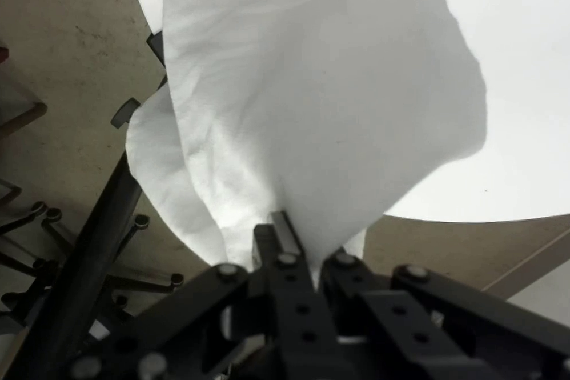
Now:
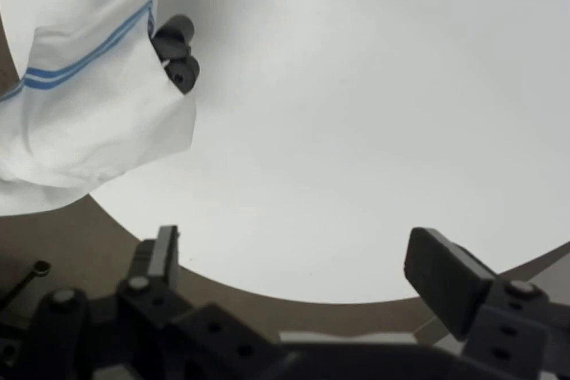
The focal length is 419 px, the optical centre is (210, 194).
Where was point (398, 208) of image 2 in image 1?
out of view
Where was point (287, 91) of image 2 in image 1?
out of view
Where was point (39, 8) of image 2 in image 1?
out of view
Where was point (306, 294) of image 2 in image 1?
[471, 212]
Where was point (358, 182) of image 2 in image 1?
[556, 70]
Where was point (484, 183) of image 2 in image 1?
out of view
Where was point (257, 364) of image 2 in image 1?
on the gripper
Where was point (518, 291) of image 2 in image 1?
on the gripper
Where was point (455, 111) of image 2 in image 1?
out of view
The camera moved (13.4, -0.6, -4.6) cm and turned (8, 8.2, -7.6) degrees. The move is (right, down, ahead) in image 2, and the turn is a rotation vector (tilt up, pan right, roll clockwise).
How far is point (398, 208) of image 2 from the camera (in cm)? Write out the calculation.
Same point in image 1: out of view, so can't triangulate
Depth ≈ 64.5 cm
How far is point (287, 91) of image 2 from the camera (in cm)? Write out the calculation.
Same point in image 1: out of view, so can't triangulate
Depth ≈ 56.6 cm
